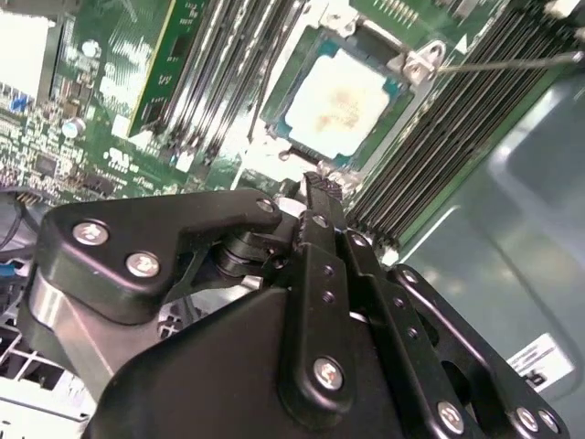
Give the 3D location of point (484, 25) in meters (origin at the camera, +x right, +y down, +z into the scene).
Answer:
(0.092, -0.092, 0.171)

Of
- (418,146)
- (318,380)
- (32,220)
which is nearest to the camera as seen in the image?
(318,380)

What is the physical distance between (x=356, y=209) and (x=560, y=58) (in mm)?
126

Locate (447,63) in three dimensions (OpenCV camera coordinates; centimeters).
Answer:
(7.8, -7.7, 18.0)

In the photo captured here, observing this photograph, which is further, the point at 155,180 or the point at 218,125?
the point at 155,180

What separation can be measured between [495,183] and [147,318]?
0.19 m

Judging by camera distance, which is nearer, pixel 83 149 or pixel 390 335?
pixel 390 335

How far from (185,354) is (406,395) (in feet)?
0.14

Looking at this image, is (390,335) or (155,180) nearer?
(390,335)

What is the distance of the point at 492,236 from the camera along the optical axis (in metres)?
0.18

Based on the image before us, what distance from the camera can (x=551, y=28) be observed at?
163mm

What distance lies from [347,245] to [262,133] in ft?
0.33

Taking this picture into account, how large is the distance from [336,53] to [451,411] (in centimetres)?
15.6

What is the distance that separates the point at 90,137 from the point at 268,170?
0.10 m

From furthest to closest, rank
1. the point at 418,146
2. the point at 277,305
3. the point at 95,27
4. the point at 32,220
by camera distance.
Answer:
the point at 32,220, the point at 418,146, the point at 95,27, the point at 277,305

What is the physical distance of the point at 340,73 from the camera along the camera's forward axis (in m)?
0.18

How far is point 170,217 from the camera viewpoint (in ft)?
0.28

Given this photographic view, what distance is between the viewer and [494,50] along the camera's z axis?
6.87 inches

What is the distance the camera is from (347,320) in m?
0.08

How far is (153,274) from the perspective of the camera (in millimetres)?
68

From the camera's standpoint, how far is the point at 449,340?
10.2cm

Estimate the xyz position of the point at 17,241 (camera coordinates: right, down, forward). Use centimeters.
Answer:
(-18.2, 1.6, 23.9)

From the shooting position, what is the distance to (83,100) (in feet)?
0.63
